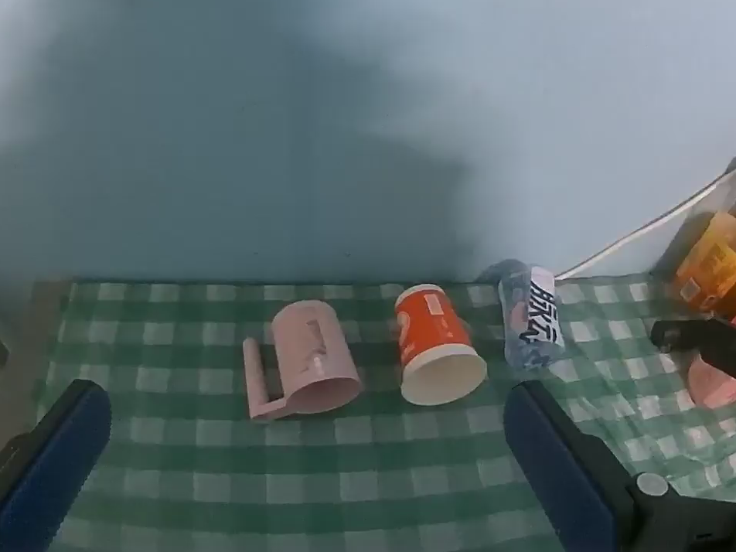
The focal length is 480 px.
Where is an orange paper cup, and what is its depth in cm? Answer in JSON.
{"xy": [443, 366], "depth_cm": 43.7}
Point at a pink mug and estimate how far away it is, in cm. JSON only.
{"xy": [318, 373], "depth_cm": 41.6}
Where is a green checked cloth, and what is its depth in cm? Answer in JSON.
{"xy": [383, 516], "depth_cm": 38.8}
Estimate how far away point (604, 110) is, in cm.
39.4
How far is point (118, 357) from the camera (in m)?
0.497
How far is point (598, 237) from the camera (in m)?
0.526
